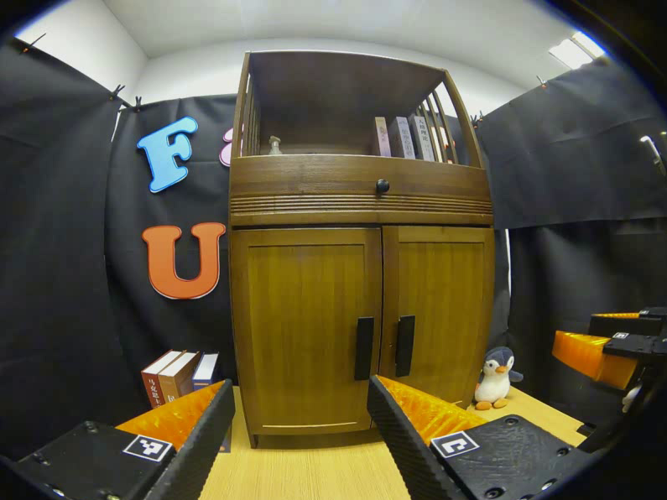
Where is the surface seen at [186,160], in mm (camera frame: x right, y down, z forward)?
(-518, -379, 818)

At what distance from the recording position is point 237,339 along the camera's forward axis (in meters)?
0.424

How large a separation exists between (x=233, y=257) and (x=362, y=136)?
2.292 feet

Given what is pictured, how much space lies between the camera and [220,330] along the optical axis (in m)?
0.813

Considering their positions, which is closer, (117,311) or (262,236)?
(262,236)

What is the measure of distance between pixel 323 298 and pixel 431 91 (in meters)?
0.736

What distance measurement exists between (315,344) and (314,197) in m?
0.293

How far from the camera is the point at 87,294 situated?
53.6 centimetres

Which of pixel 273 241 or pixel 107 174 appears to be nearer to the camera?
pixel 273 241

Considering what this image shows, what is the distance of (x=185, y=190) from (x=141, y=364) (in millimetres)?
753

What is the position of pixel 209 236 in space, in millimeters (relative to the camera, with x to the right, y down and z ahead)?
(-411, -57, 825)

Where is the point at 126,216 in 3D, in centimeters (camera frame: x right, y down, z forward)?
(-70.7, -14.9, 71.9)

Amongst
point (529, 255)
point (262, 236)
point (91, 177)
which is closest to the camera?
point (262, 236)

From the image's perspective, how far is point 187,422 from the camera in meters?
0.080

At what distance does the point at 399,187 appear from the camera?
48.3 cm

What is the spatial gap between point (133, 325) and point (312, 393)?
28.79 inches

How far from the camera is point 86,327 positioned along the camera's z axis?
1.664 ft

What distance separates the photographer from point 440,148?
677 mm

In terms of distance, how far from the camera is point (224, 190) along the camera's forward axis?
2.794ft

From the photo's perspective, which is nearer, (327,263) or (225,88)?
(327,263)

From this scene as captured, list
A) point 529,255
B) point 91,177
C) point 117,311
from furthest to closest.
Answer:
point 529,255, point 117,311, point 91,177

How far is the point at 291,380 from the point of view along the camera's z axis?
1.442 ft

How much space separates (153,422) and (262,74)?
2.623ft
